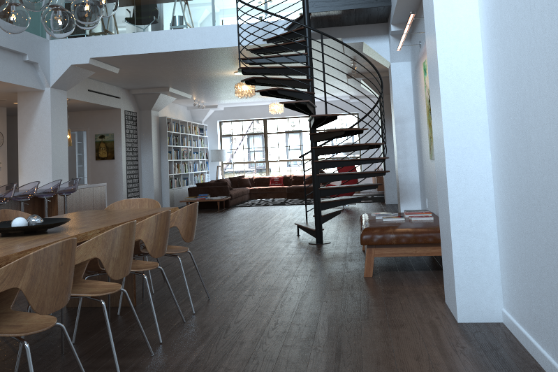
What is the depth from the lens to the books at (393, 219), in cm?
657.6
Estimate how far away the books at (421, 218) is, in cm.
650.5
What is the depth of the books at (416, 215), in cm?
683.1
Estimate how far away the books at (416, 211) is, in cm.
714.2
